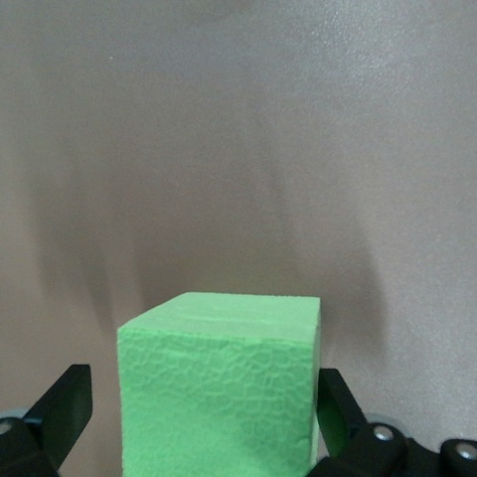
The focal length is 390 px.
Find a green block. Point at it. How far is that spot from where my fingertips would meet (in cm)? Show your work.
Where the fingertips would meet: pixel (205, 388), depth ≈ 16.4 cm
Green block: pixel (219, 368), depth ≈ 11.4 cm
Forward = object depth - fingertip depth = 11.4 - 16.4 = -5.0 cm
Right of the fingertips ≈ 0.7 cm
Down from the fingertips ≈ -2.5 cm
Straight-line distance = sqrt(forward^2 + right^2 + down^2) = sqrt((-5.0)^2 + 0.7^2 + (-2.5)^2) = 5.6 cm
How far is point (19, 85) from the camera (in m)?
0.19
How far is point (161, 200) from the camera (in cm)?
17.6
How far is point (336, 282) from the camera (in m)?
0.16
